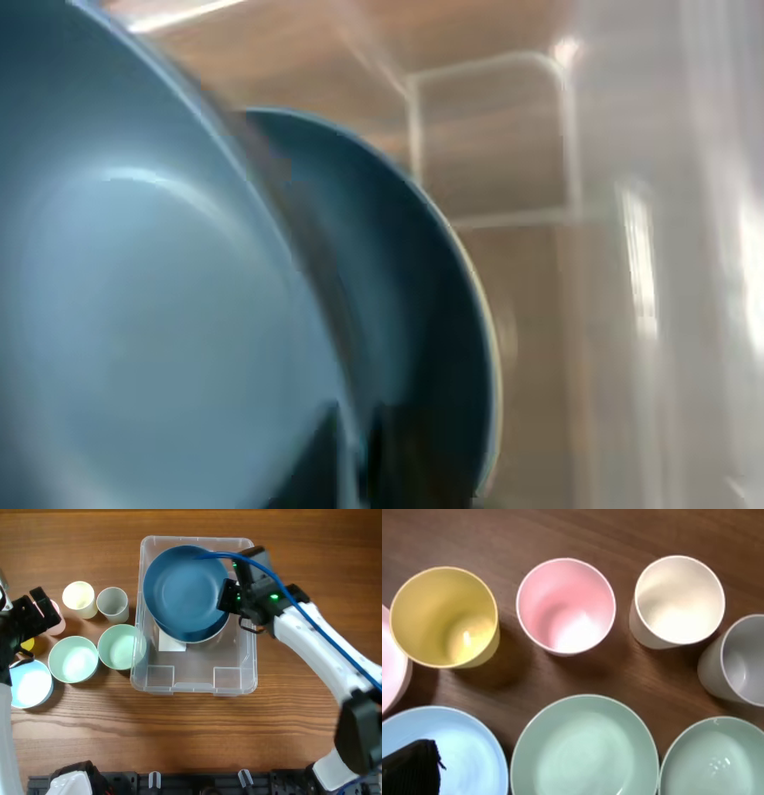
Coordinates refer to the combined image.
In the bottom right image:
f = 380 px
Relative to the jaws, the side-to-side position of the light-blue bowl at (459, 757) is fourteen centimetres to the left.
In camera coordinates, the light-blue bowl at (459, 757) has a depth of thirty-three centimetres.
